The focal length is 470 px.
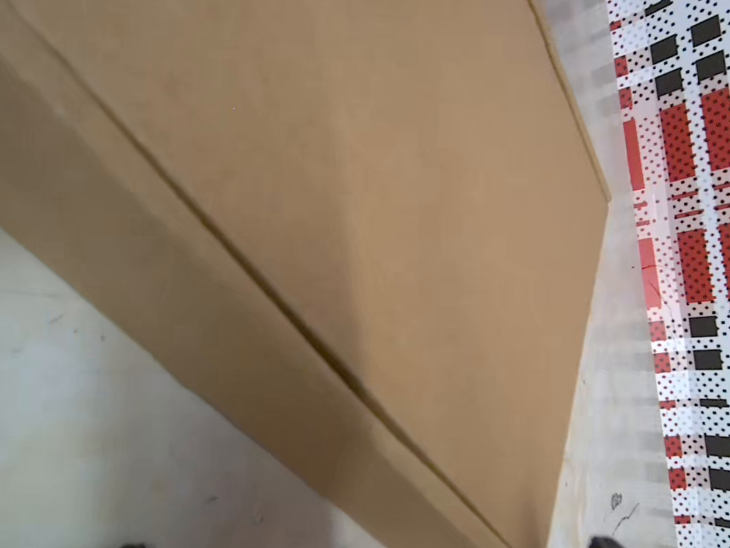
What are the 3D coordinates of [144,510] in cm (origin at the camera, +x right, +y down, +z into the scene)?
(-4.8, 4.8, 9.7)

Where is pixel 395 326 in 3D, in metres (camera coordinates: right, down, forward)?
(0.006, 0.010, 0.089)

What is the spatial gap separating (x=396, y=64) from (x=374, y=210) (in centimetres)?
3.3

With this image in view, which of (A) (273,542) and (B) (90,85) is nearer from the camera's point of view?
(B) (90,85)

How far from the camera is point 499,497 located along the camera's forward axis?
0.345ft

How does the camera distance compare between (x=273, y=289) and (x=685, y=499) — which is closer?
(x=273, y=289)

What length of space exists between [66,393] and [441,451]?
76 mm

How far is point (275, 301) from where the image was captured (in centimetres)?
7.2

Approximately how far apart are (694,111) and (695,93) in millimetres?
16

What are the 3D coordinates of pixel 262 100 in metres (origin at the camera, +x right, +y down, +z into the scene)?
(-0.016, -0.025, 0.075)

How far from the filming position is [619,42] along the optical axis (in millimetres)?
502

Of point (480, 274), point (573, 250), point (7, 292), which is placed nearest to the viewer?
point (7, 292)

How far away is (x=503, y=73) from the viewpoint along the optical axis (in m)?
0.142

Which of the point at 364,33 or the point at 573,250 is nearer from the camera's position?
the point at 364,33

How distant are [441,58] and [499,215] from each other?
0.040m

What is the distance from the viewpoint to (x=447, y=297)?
0.340 ft

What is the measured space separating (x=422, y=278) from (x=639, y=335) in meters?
0.372

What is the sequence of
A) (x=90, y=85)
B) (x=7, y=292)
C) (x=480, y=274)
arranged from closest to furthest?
(x=90, y=85) → (x=7, y=292) → (x=480, y=274)

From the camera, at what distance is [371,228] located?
0.089m

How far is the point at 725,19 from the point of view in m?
0.442

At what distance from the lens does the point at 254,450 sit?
0.118 metres

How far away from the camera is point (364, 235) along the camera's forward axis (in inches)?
3.44

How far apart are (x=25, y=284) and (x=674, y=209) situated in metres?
0.539
